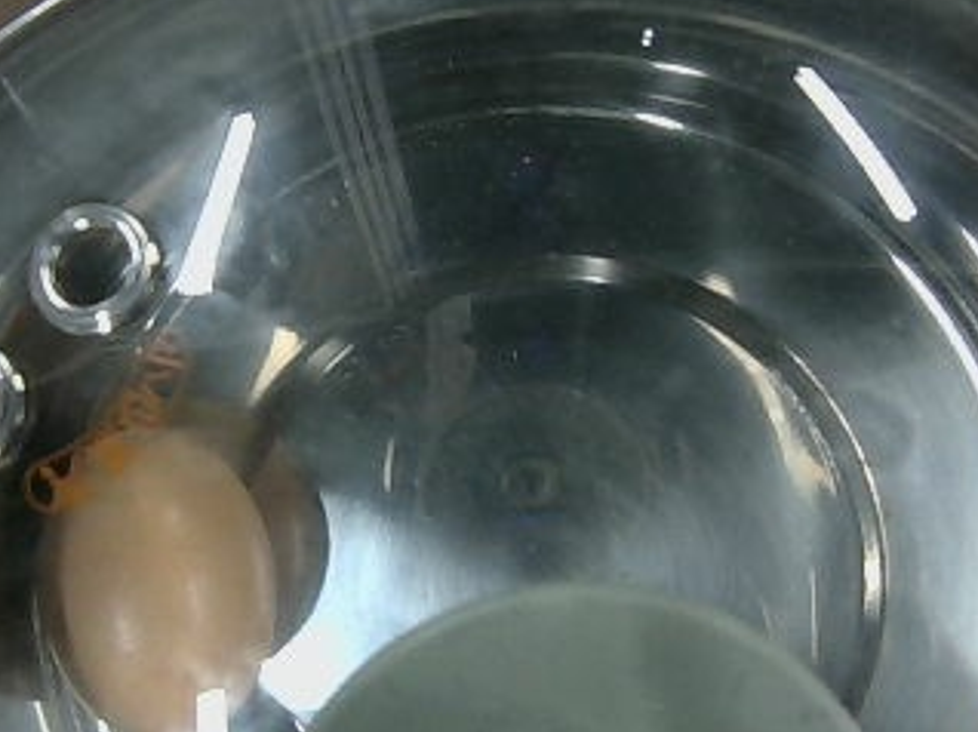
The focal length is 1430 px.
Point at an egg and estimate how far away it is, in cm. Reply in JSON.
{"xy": [164, 561], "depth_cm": 25.2}
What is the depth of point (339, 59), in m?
0.201
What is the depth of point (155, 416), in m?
0.253
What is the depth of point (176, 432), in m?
0.256
